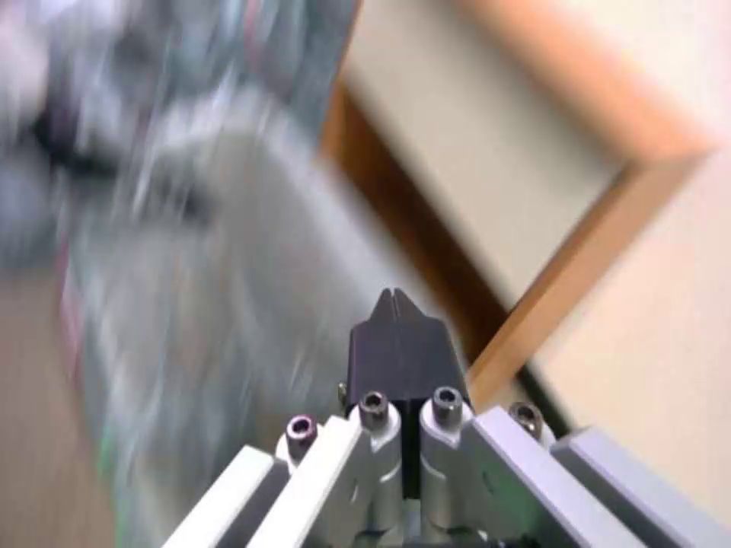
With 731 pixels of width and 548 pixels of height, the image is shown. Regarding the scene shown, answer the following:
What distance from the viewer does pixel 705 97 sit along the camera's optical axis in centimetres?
52.5

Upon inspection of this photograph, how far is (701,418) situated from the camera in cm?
58.6

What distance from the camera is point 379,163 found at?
2.557 ft

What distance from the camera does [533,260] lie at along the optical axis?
40.8 centimetres

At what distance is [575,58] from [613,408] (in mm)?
546

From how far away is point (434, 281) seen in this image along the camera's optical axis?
73.6cm

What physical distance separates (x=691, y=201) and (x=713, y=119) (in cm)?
8.8

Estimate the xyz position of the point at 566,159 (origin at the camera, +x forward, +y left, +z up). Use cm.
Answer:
(36.0, -19.6, 8.5)

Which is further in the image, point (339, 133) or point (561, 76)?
point (339, 133)

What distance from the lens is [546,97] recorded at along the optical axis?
1.176 ft

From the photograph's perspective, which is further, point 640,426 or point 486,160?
point 640,426

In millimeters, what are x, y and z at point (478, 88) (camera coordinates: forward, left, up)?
(415, -127, 157)

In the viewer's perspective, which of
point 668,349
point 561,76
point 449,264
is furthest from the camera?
point 449,264

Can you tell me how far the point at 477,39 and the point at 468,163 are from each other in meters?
0.101

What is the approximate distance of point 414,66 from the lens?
1.561ft

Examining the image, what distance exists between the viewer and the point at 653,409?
2.078 feet

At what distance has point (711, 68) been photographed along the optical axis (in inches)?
20.33

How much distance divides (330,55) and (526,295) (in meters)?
0.686

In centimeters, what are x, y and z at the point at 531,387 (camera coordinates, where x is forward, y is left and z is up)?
(78.8, -35.3, -18.1)

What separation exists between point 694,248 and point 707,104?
0.515 feet

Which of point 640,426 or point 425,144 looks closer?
point 425,144

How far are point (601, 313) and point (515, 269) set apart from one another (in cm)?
36.3

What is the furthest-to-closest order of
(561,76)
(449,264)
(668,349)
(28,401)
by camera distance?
(449,264) > (668,349) > (28,401) > (561,76)
